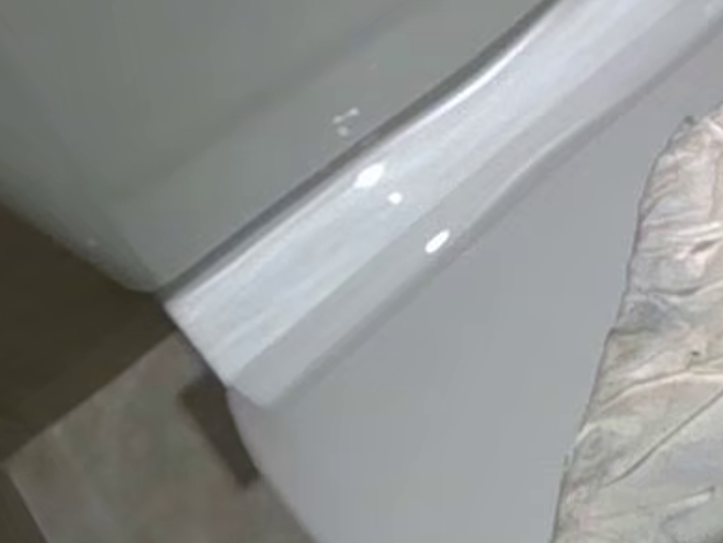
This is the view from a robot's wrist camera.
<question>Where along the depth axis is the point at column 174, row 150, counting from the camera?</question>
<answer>56.8 centimeters</answer>
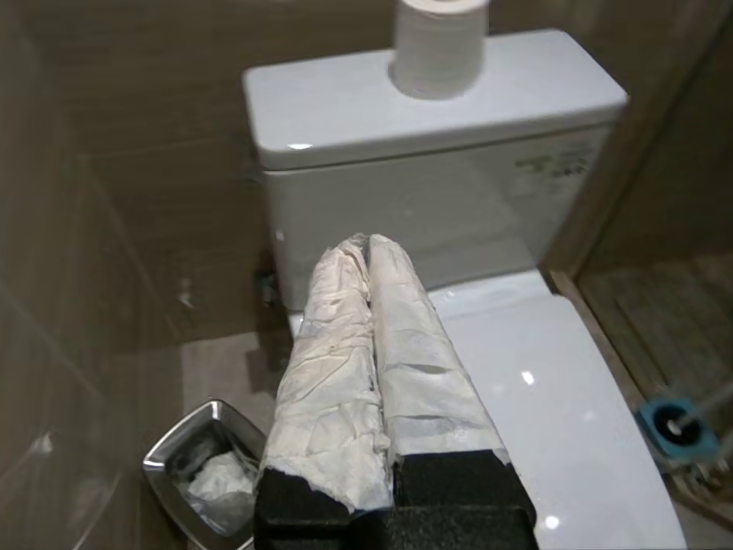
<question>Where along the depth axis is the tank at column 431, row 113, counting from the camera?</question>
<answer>57.7 centimeters</answer>
